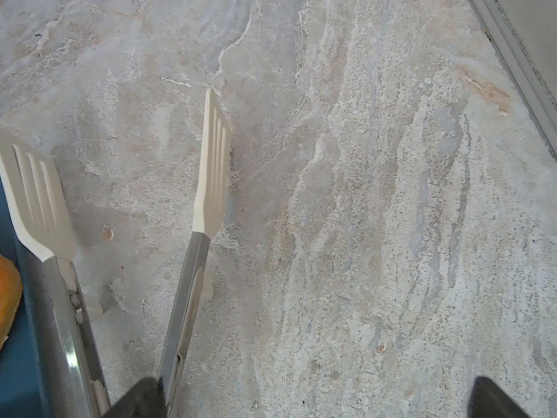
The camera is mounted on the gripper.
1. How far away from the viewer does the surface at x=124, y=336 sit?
24.9 centimeters.
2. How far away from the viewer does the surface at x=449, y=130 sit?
28.2 centimeters.
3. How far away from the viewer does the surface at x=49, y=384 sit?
23.6 centimeters.
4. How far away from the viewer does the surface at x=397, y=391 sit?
22.7 centimeters.
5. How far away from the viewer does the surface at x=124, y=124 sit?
30.1 centimeters.
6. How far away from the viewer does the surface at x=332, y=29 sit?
32.2 centimeters.
